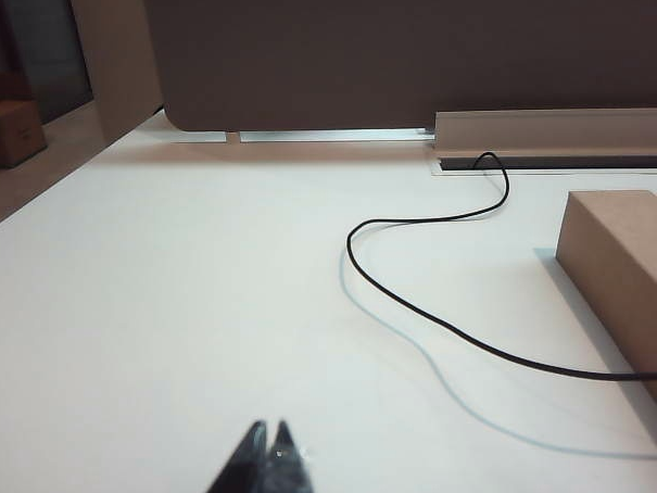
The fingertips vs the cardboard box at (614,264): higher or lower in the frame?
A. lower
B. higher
A.

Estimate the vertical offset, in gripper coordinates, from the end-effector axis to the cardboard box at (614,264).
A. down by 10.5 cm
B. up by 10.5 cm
A.

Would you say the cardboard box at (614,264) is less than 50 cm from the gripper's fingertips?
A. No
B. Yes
B.

